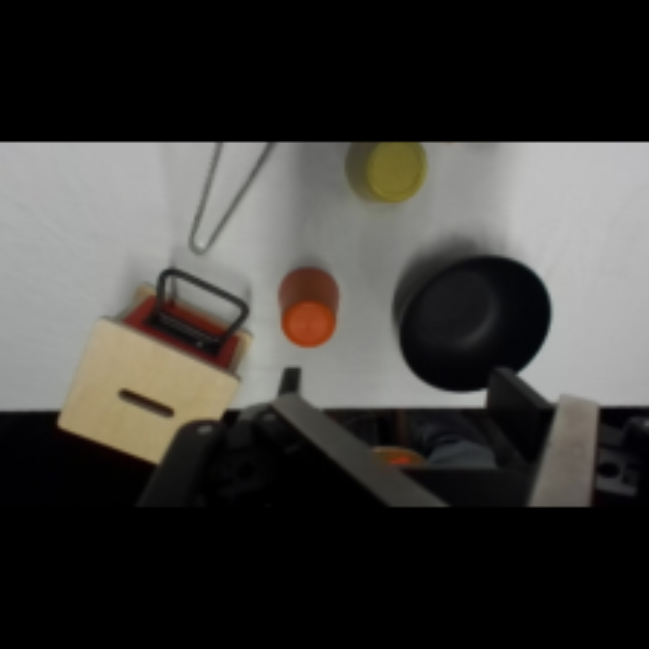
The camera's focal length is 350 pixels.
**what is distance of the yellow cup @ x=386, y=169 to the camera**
Approximately 31.4cm.

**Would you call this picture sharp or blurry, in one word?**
Blurry

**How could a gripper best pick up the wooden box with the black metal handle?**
Grasp it by the handle

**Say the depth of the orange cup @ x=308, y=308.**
Depth: 37.3cm.

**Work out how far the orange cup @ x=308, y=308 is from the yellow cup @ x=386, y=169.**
Looks like 15.4cm.

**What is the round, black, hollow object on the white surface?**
A black bowl

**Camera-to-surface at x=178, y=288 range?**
Close to 44.1cm.

